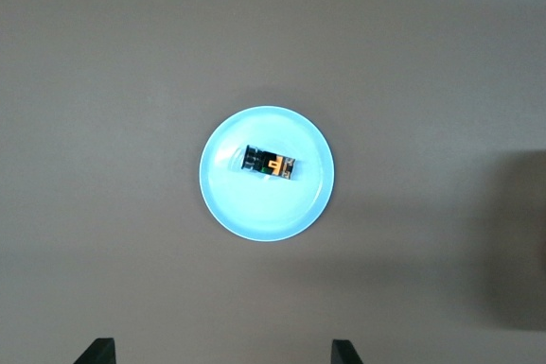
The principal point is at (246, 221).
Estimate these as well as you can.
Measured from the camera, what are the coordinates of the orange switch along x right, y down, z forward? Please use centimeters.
(3.2, -7.6, 48.4)

